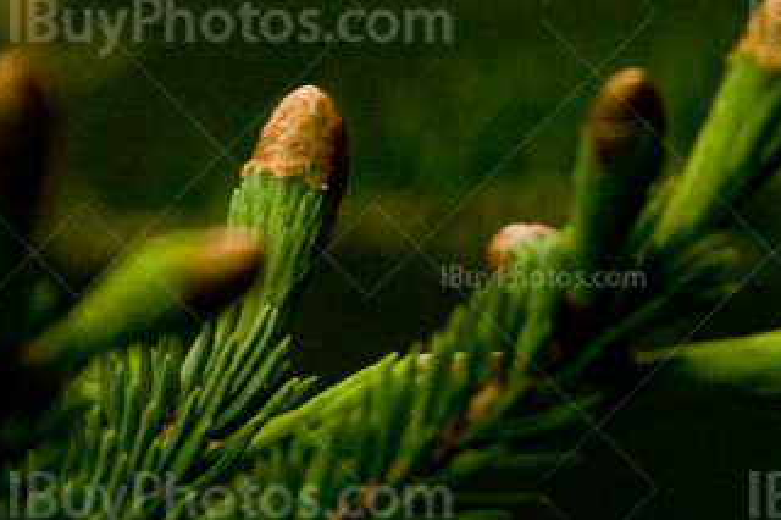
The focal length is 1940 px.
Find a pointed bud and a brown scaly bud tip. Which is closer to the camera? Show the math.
Pointed bud: pixel (762, 101), depth ≈ 16.7 cm
Brown scaly bud tip: pixel (6, 137), depth ≈ 13.1 cm
Compare the depths: 13.1 < 16.7
Closer: brown scaly bud tip
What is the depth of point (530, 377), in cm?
16.9
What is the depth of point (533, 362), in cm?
16.9
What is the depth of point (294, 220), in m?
0.21
